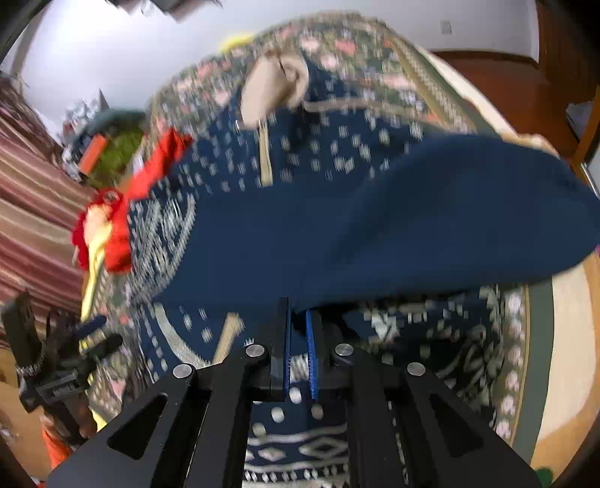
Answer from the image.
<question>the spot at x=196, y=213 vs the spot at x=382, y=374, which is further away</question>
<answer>the spot at x=196, y=213</answer>
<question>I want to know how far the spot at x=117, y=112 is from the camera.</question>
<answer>101.9 cm</answer>
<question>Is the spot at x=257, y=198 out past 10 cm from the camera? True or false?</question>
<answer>true</answer>
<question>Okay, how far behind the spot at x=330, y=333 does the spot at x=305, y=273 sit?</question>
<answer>7.1 cm</answer>
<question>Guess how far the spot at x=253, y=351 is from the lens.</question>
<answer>7.6 cm</answer>
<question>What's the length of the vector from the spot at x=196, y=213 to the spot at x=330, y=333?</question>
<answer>21.6 cm</answer>
